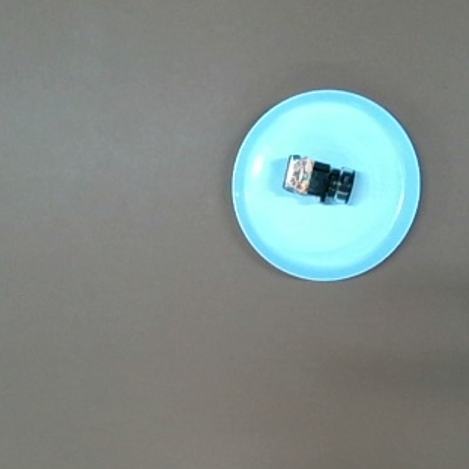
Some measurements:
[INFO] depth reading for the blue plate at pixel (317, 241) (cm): 60.0
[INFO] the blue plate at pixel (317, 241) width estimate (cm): 18.6
